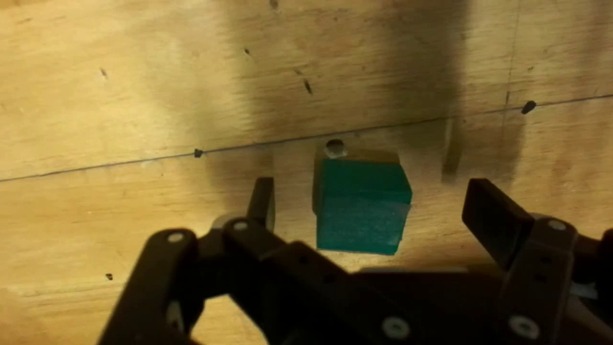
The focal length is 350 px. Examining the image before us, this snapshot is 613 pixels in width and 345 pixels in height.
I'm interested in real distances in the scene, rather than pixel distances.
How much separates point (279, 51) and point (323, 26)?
20 millimetres

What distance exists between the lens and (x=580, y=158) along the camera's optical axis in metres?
0.166

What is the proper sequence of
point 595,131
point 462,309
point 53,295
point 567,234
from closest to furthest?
point 462,309 < point 567,234 < point 595,131 < point 53,295

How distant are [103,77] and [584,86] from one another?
20.6 centimetres

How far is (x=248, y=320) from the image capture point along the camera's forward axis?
0.230 metres

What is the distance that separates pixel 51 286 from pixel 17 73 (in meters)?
0.136

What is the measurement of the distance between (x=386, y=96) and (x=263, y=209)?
0.073 metres

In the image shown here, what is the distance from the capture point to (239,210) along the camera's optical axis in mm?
187

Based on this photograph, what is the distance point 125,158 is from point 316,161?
0.310 ft

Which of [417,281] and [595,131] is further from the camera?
[595,131]

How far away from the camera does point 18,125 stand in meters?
0.166

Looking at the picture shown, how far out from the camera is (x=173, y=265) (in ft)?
0.305

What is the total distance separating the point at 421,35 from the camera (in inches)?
5.53

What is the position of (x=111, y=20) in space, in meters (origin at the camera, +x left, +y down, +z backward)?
(0.079, -0.062, -0.141)

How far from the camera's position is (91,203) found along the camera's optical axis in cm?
18.8

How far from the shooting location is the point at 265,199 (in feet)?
0.435

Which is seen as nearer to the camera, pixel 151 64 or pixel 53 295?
pixel 151 64

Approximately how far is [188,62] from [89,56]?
1.66 inches

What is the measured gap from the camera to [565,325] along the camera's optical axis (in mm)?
79

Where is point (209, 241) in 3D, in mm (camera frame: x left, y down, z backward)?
(32, 22, -114)

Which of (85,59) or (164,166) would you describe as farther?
(164,166)

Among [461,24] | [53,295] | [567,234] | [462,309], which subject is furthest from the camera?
[53,295]

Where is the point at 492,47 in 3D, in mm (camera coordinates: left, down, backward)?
(-74, -51, -142)
